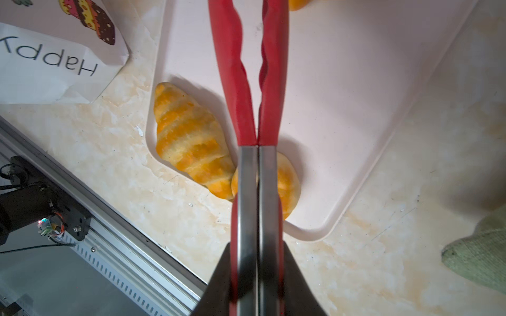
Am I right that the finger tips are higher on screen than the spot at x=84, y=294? yes
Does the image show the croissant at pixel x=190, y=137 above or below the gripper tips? above
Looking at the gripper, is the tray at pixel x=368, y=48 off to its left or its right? right
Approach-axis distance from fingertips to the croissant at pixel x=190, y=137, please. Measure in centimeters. 11.4
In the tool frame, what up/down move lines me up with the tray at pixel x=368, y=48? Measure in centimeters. 9.7 up
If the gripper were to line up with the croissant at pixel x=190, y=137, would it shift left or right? left
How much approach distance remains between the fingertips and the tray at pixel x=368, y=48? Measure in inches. 5.2
